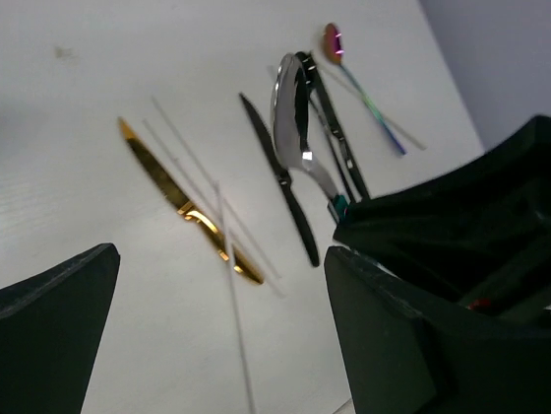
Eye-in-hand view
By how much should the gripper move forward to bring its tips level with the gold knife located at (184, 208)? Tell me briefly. 15.8 cm ahead.
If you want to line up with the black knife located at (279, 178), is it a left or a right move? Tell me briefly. Right.
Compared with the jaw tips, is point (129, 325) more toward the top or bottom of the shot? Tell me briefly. Point (129, 325) is nearer the bottom of the shot than the jaw tips.
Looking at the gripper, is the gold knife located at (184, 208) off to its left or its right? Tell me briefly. Should be left.
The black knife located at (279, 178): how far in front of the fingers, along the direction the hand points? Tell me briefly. 22.3 cm from the fingertips.
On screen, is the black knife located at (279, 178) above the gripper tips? Yes.
